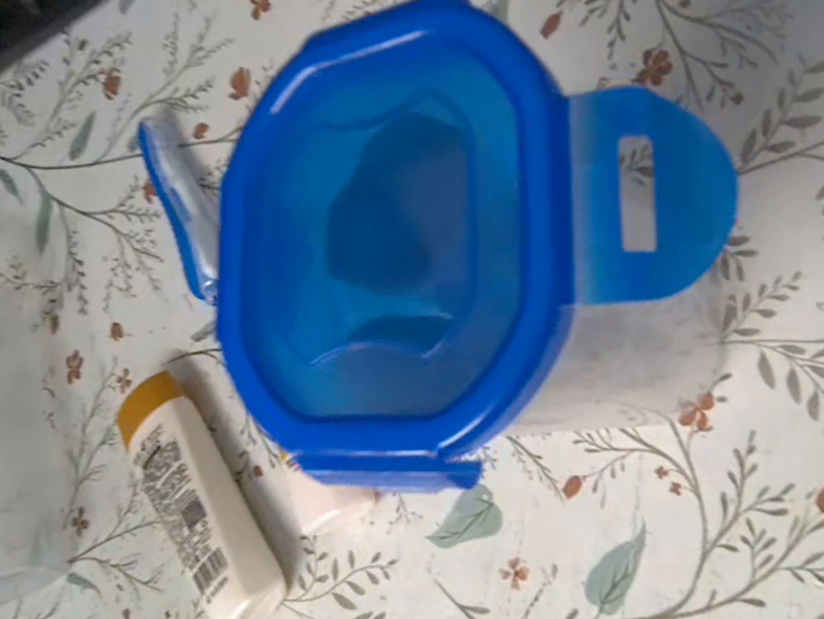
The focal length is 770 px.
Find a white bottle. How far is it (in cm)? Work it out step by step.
Pixel: (180, 471)
Edges: (161, 524), (235, 485)
Span in pixels = sqrt((235 - 161)**2 + (524 - 485)**2) = 84 px
Real span ~ 3.7 cm
Distance from the camera = focal length * real span / span in pixels = 770 * 3.7 / 84 = 33.9 cm
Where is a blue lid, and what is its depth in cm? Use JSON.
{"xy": [395, 294], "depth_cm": 15.3}
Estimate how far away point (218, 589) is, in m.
0.32
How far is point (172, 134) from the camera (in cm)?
40.9
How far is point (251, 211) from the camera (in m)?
0.16
